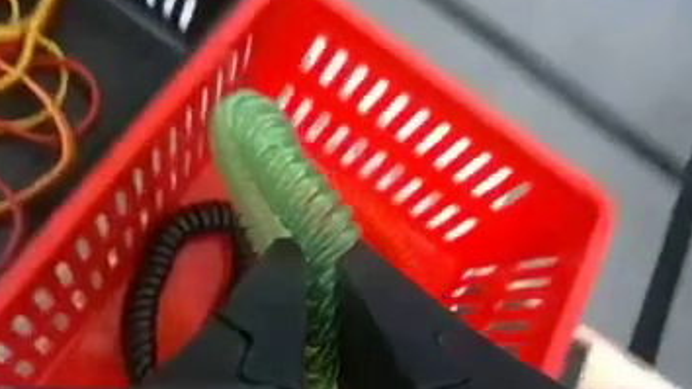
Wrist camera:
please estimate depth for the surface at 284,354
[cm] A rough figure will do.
7 centimetres
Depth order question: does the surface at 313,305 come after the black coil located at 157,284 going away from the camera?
no
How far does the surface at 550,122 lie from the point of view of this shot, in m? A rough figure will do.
1.57 metres
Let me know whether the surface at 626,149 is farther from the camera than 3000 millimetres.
no
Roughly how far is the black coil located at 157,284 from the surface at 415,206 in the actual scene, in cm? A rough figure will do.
8 centimetres
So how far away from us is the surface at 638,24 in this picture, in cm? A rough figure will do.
179 centimetres
